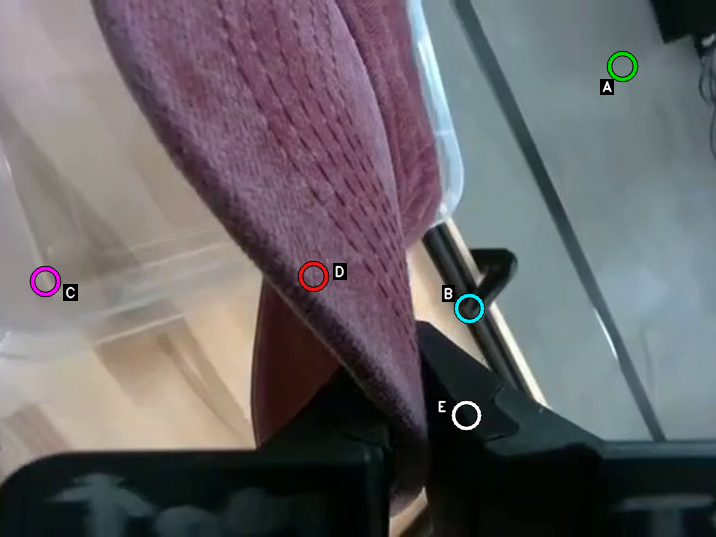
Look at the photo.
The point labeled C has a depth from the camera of 31.1 centimetres.
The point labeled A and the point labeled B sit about 209.4 centimetres from each other.
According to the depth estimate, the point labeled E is 6.5 centimetres from the camera.
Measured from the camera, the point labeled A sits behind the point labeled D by 196.6 centimetres.
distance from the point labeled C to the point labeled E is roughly 32.7 centimetres
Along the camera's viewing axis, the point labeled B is 45.0 centimetres out.
